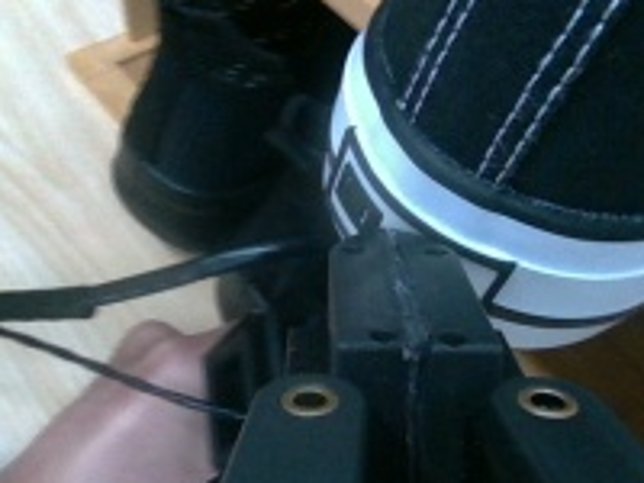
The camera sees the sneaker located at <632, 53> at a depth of 11 centimetres.
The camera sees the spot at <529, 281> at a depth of 11 centimetres.
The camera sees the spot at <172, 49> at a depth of 27 centimetres.
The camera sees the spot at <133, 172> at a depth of 31 centimetres.
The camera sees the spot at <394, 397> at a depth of 8 centimetres.
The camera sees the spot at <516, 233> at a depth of 12 centimetres.
